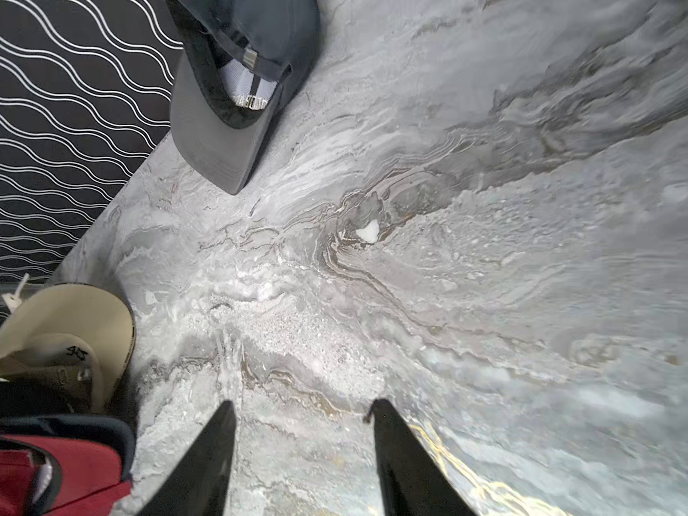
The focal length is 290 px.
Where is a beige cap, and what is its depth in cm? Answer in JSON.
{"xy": [71, 327], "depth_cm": 45.1}
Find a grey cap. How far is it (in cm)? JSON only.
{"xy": [263, 33], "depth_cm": 31.2}
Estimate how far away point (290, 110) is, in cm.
32.2
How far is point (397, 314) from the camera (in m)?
0.23
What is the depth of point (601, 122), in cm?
17.8
